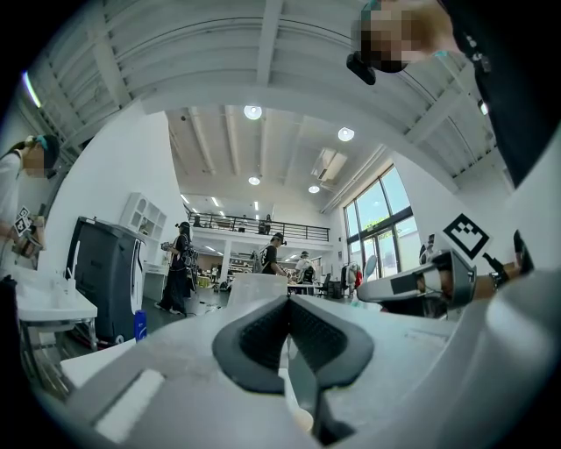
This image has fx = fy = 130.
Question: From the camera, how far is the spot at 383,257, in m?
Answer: 3.70 metres

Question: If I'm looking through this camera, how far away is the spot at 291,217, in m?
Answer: 6.33 metres

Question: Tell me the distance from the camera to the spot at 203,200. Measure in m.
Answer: 6.00 metres

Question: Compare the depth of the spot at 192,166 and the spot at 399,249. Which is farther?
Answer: The spot at 192,166

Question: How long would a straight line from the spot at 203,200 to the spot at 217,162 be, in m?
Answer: 2.00 metres

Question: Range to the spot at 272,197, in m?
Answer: 6.35 metres

